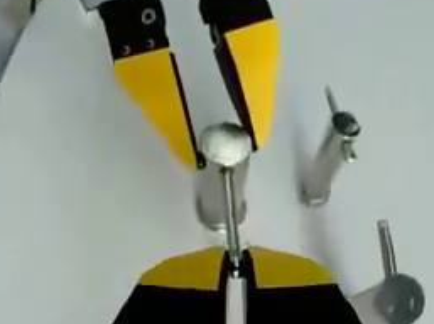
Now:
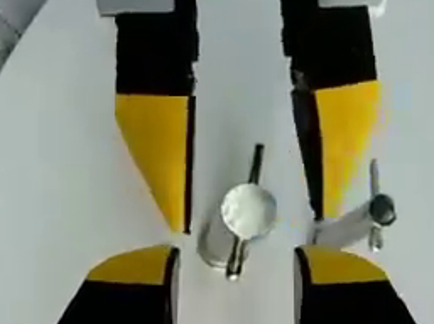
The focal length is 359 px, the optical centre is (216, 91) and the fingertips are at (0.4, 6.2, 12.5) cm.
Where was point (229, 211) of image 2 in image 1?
[209, 148]
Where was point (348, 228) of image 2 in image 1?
[328, 152]
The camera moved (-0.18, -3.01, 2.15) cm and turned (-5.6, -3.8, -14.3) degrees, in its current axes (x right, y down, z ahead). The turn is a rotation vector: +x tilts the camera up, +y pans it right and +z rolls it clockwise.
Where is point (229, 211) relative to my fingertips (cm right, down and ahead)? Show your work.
Match in image 1: (209, 148)
Lens distortion: small
Corrected for the turn = (209, 148) rotated by (5.6, 3.8, 14.3) degrees = (223, 112)
Disparity in y = 112 - 211 = -99 px
Pixels from centre = 112 - 91 = 21 px
Depth = (focal length · move down - pixels from centre · move ahead) / disparity = (359 · (-3.01) - 21 · 2.15) / (-99) = (-1080.59 - 45.15) / (-99) = -1125.74 / (-99) = 11.4 cm
Right of the camera ≈ 0.4 cm
Down from the camera ≈ 4.0 cm
Offset = (right, down, depth) - fingertips = (0.4, 4.0, 11.4) - (0.4, 6.2, 12.5) = (0.0, -2.2, -1.1) cm
Would closing now pinch that exact spot? no
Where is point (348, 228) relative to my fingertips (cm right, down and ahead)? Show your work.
Match in image 1: (328, 152)
Lens distortion: too large to triangulate
Depth by eye ≈ 13.1 cm
Right of the camera ≈ 5.3 cm
Down from the camera ≈ 5.6 cm
Offset = (right, down, depth) - fingertips = (5.3, 5.6, 13.1) - (0.4, 6.2, 12.5) = (4.9, -0.6, 0.6) cm
Would closing now pinch that exact spot? maybe
